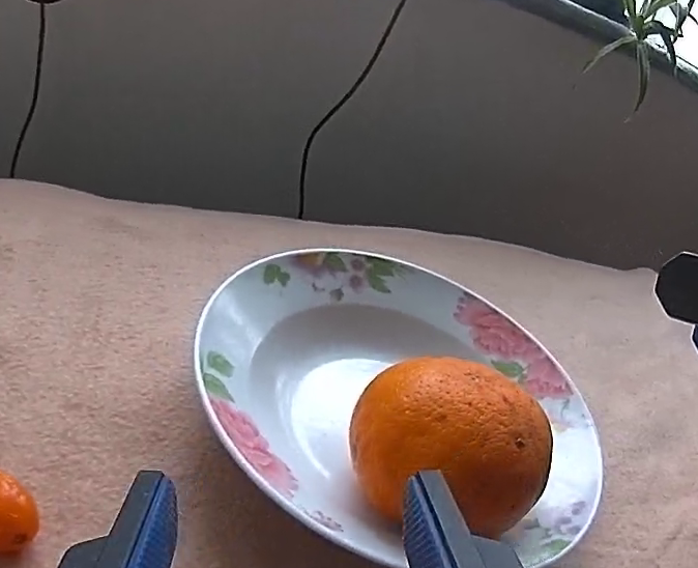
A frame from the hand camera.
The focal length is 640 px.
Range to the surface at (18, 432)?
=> 20.3cm.
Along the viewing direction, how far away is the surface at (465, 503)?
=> I'd estimate 19.1cm.
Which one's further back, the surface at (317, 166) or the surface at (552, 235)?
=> Probably the surface at (552, 235).
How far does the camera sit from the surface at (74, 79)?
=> Maybe 42.4cm.
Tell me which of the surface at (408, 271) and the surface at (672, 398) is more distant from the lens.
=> The surface at (672, 398) lies farther out.
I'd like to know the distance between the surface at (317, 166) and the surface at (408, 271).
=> Roughly 23.7cm in a straight line.
